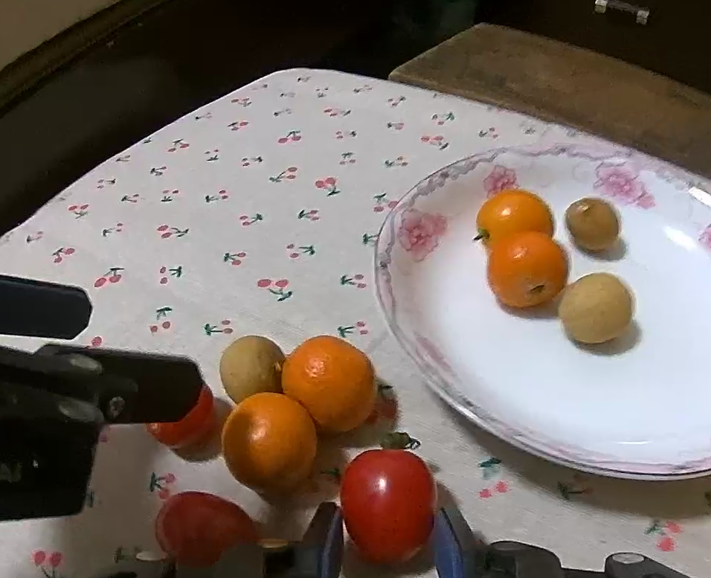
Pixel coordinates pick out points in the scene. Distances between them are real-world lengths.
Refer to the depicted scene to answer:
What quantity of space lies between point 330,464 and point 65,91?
355 millimetres

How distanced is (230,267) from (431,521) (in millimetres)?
168

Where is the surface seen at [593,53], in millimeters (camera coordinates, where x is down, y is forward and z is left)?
(-222, 439, -207)

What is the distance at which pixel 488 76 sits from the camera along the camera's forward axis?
0.406 meters

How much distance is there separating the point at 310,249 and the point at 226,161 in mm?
111

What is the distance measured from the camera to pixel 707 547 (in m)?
0.148

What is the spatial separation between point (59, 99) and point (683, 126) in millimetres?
463

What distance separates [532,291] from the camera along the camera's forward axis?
0.701ft

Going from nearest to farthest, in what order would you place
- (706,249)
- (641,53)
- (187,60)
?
(706,249) < (187,60) < (641,53)

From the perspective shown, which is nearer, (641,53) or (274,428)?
(274,428)

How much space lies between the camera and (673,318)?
0.706 feet

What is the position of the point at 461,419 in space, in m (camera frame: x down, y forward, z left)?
(0.048, 0.197, -0.039)

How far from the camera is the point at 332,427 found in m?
0.185

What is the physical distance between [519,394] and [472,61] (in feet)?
1.077

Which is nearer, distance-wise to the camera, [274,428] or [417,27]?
[274,428]

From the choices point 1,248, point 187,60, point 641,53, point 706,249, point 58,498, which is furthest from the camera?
point 641,53

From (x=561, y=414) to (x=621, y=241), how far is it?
109 mm

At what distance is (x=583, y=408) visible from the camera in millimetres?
190

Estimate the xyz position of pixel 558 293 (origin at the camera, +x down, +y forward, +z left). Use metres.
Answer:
(0.000, 0.231, -0.088)

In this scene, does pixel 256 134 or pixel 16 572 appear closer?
pixel 16 572

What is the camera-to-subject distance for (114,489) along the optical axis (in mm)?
190

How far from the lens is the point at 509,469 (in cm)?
18.1

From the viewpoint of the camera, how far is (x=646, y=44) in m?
0.800
